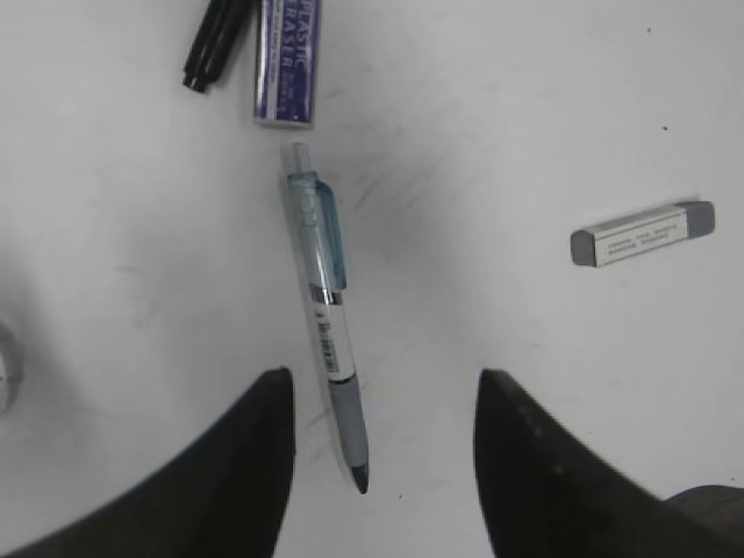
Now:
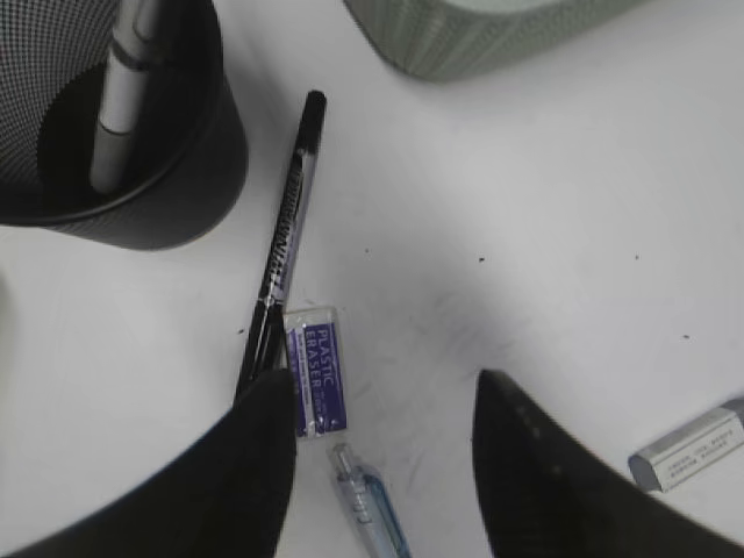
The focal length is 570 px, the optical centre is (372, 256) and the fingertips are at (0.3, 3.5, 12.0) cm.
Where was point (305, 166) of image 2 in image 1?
out of view
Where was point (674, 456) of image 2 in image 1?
[616, 236]
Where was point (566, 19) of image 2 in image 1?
out of view
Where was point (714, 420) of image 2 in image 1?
[662, 213]
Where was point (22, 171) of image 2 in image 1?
out of view
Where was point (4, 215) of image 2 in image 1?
out of view
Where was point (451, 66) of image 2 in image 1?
out of view
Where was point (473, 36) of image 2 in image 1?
out of view
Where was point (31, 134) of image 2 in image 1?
out of view
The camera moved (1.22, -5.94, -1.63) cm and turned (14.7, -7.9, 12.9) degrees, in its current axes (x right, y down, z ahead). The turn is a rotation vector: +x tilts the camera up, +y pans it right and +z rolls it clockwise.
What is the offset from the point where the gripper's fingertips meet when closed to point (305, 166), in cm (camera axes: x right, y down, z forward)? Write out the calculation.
Same point in image 1: out of view, so can't triangulate
Depth by eye ~ 23.5 cm
Right of the camera = (x - centre x) * depth / focal length = (305 - 372) * 23.5 / 570 = -2.8 cm
Down from the camera = (y - centre y) * depth / focal length = (166 - 256) * 23.5 / 570 = -3.7 cm
From the fingertips = (right, down, depth) - fingertips = (-2.8, -3.7, 23.5) - (0.3, 3.5, 12.0) = (-3.1, -7.2, 11.5) cm
Between the fingers? no
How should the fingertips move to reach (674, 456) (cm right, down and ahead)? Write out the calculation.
Same point in image 1: (616, 236)
Lens distortion: small
With the camera's turn undone = (616, 236) rotated by (-14.7, 7.9, -12.9) degrees = (724, 318)
Shift in y = 318 - 456 = -138 px
Pixels from centre = 318 - 256 = 62 px
Depth = (focal length * move down - pixels from centre * move ahead) / shift = (570 * (-5.94) - 62 * (-1.63)) / (-138) = (-3385.8 - (-101.06)) / (-138) = -3284.74 / (-138) = 23.8 cm
Right of the camera ~ 12.5 cm
Down from the camera ~ 8.2 cm
From the fingertips = (right, down, depth) - fingertips = (12.5, 8.2, 23.8) - (0.3, 3.5, 12.0) = (12.2, 4.7, 11.8) cm
Between the fingers? no
